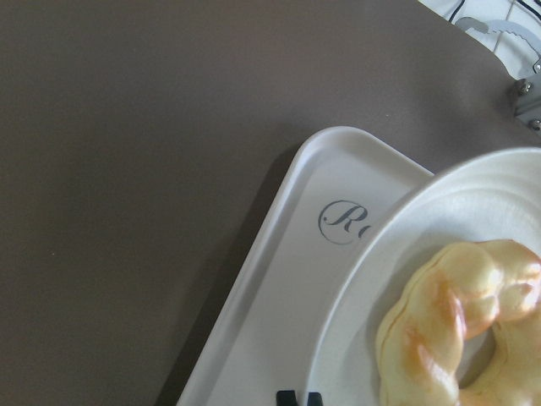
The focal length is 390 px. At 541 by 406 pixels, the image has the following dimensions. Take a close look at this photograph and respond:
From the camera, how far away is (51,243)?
0.628ft

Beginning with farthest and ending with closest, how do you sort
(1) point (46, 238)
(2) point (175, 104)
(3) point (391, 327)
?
1. (2) point (175, 104)
2. (1) point (46, 238)
3. (3) point (391, 327)

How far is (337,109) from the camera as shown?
0.25 meters

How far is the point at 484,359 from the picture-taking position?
0.18m

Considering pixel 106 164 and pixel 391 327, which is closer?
pixel 391 327

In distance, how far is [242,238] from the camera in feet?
0.72

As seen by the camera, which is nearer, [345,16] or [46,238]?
[46,238]

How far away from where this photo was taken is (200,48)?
233 mm

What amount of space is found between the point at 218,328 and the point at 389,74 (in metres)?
0.20

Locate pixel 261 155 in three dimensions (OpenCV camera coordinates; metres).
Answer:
(-0.005, -0.030, 0.232)

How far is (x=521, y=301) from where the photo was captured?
17.0cm

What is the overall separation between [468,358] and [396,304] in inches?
1.87

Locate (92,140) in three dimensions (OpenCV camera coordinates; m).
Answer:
(-0.093, -0.033, 0.204)

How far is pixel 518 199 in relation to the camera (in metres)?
0.19

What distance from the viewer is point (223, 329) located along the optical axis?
20.5 cm

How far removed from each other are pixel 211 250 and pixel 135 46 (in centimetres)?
12.2

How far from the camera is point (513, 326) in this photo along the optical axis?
180 millimetres

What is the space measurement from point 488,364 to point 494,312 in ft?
0.13

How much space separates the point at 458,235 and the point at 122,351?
171 mm

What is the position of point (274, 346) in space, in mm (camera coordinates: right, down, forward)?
(2, 74, 207)

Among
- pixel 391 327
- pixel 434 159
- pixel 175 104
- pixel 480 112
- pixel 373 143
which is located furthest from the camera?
pixel 480 112

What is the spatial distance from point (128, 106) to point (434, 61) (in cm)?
21.8

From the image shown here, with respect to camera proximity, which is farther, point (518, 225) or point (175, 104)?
point (175, 104)
